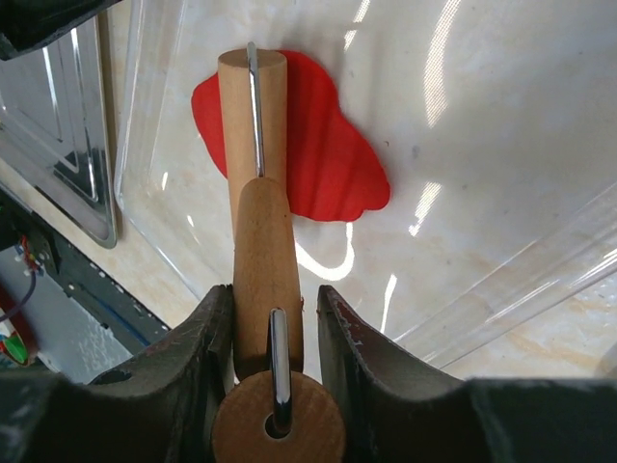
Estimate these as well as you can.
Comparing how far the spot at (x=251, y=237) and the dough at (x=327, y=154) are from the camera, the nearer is the spot at (x=251, y=237).
